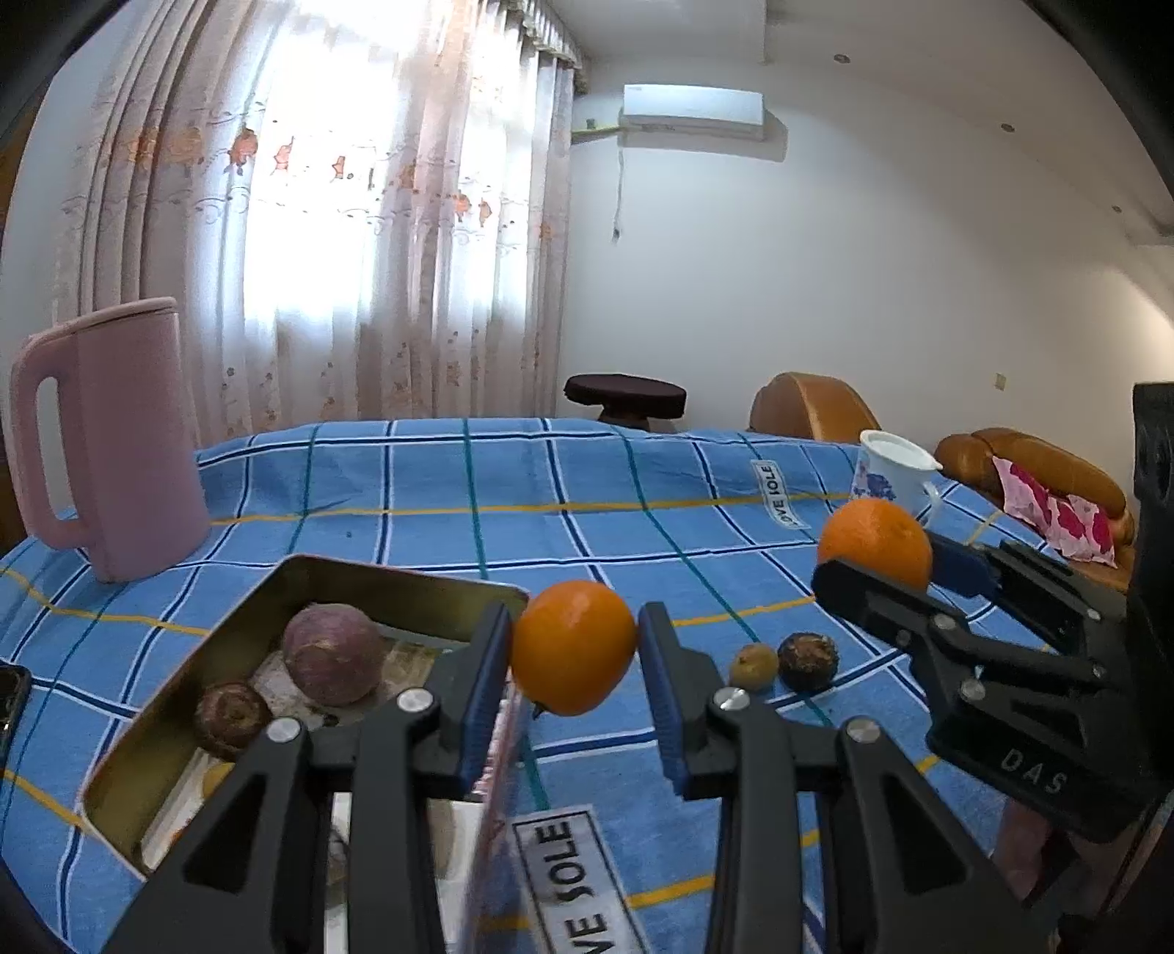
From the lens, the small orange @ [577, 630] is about 11.2 centimeters away.
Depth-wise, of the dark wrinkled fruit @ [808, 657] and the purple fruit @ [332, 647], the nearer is the purple fruit.
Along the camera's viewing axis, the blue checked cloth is 39.8 centimeters out.
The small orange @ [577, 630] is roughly 3.2 centimeters across.
